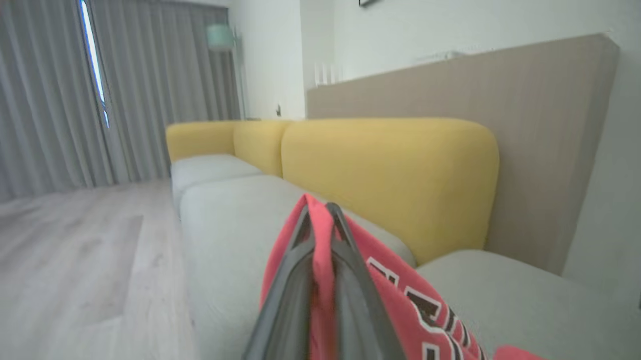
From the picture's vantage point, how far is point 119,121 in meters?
2.692

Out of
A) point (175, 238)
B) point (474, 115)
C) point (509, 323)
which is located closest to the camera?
point (509, 323)

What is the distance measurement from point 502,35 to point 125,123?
344.9 centimetres

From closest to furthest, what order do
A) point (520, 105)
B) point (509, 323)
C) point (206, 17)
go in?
point (509, 323) < point (520, 105) < point (206, 17)

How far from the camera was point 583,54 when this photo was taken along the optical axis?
58.7 centimetres

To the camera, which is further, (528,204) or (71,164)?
(71,164)

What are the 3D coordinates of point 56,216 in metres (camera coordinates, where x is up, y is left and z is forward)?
(-0.204, 2.117, 1.861)

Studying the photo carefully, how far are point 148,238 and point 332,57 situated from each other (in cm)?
175.7

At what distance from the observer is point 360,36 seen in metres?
1.574

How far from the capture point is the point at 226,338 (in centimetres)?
47.1

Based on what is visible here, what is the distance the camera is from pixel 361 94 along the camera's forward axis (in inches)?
51.64

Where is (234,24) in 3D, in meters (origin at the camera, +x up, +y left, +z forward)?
(1.994, 1.024, 2.867)

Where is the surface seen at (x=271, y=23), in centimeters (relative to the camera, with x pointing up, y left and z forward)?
(140.9, 41.0, 202.7)

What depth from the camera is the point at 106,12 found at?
2.415m

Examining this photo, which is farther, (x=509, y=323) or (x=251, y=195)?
(x=251, y=195)

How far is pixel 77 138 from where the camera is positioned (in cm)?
251.6

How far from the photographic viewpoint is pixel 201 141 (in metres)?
2.403

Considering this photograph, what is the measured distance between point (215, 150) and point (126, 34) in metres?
1.667

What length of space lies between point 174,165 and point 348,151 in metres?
1.782

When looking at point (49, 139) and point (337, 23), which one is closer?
point (337, 23)

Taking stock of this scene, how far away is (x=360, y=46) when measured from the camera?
5.215ft

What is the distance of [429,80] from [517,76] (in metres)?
0.312

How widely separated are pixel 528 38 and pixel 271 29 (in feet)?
6.092
